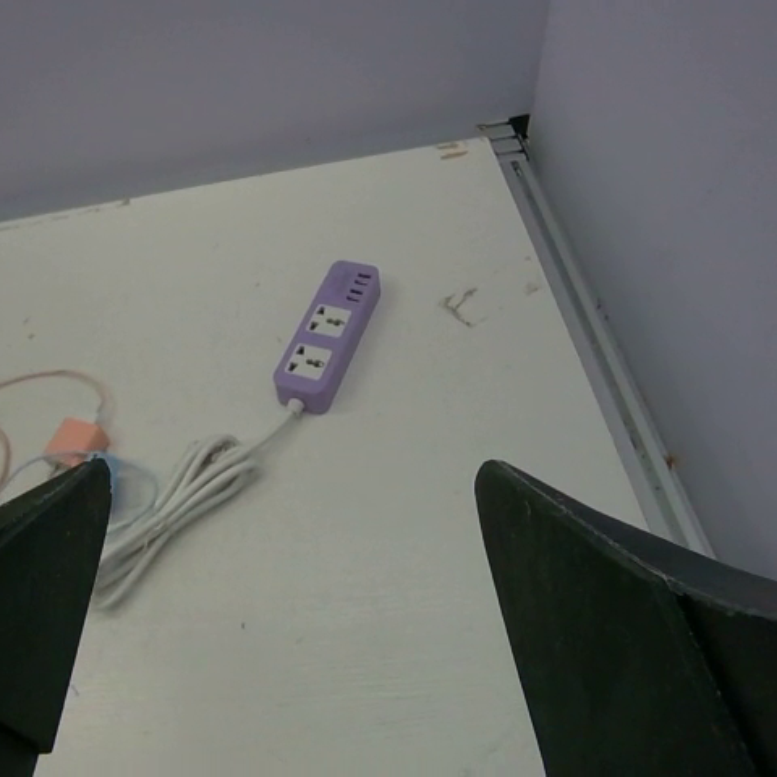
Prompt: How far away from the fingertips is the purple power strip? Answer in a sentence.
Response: The distance from the fingertips to the purple power strip is 0.402 m.

